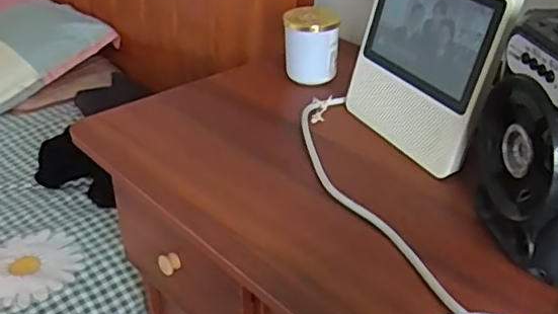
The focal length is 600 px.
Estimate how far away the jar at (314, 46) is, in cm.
79.1
